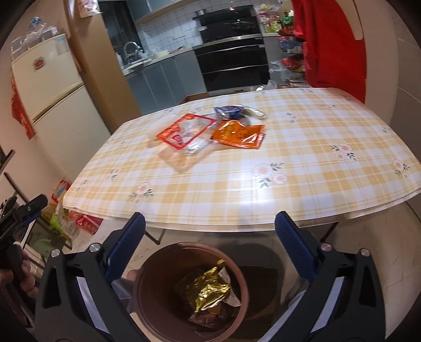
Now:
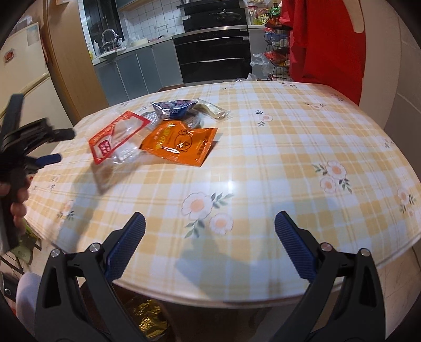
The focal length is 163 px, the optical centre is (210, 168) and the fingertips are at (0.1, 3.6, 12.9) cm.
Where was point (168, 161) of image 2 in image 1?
[234, 147]
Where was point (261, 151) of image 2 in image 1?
[295, 138]
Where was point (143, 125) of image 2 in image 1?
[211, 123]
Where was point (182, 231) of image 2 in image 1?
[256, 185]
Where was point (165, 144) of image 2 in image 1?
[230, 136]
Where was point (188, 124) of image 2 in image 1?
[242, 122]
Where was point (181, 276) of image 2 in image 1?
[262, 210]
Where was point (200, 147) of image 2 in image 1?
[256, 137]
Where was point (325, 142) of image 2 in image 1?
[336, 131]
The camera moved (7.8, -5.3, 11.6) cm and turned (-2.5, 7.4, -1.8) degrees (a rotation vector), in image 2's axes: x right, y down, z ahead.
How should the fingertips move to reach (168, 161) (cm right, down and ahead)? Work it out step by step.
Same point in image 1: (234, 147)
Lens distortion: small
Without the rotation = (234, 147) rotated by (2.5, -7.4, 1.8) degrees = (214, 140)
Parallax in x = 214 - 168 = 46 px
Pixels from centre = 214 - 210 = 4 px
Depth = (focal length * move right - pixels from centre * move ahead) / parallax = (163 * 7.8 - 4 * 11.6) / 46 = (1271.4 - 46.4) / 46 = 1225 / 46 = 26.6 cm
Right of the camera ≈ -7.0 cm
Down from the camera ≈ -1.2 cm
Offset = (right, down, depth) - fingertips = (-7.0, -1.2, 26.6) - (0.1, 3.6, 12.9) = (-7.1, -4.8, 13.7) cm
Is that point where the fingertips would close? no
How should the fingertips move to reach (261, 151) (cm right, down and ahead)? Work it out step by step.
Same point in image 1: (295, 138)
Lens distortion: too large to triangulate
Depth ≈ 24.8 cm
Right of the camera ≈ 8.0 cm
Down from the camera ≈ -2.8 cm
Offset = (right, down, depth) - fingertips = (8.0, -2.8, 24.8) - (0.1, 3.6, 12.9) = (7.9, -6.4, 11.9) cm
Is that point where the fingertips would close? no
